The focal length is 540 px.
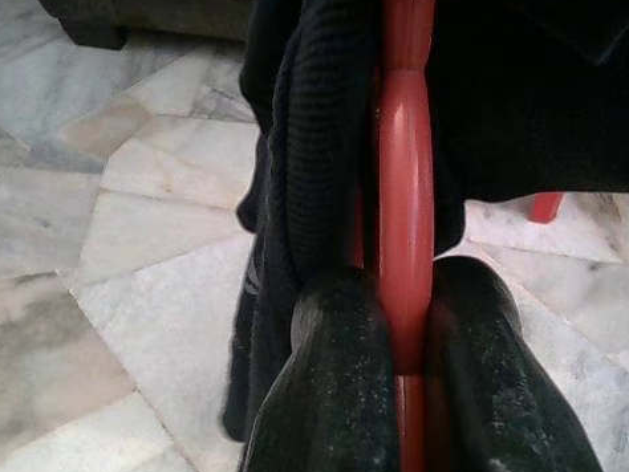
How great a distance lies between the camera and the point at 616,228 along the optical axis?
3.557ft

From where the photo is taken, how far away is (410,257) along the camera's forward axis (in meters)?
0.082

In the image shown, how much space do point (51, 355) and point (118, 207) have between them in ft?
0.989

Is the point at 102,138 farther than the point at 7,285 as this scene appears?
Yes

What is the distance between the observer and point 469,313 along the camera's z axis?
2.93 inches

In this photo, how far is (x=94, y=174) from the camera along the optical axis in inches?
42.90

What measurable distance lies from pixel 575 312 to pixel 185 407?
0.710 m

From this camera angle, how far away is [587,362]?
89.8cm

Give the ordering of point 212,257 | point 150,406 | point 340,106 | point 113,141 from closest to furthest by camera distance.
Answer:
point 340,106
point 150,406
point 212,257
point 113,141

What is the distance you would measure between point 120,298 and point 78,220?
19.5 cm

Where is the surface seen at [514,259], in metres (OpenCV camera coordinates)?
(0.396, 0.046, 1.026)

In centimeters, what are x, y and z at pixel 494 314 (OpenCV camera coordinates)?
(2.6, 1.1, 7.4)

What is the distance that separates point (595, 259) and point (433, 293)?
1098 millimetres

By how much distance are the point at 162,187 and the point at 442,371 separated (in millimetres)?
1055

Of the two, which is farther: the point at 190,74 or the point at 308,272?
the point at 190,74

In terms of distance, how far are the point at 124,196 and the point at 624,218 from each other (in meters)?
1.034

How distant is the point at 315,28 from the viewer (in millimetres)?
88

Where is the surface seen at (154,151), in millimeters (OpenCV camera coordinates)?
(-322, -170, 1123)

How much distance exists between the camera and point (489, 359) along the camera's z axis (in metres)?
0.064

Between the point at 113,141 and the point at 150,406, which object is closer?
the point at 150,406

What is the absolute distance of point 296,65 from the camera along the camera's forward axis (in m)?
0.093

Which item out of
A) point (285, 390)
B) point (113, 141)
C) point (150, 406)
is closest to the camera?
point (285, 390)

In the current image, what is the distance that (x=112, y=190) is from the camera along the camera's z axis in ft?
3.497
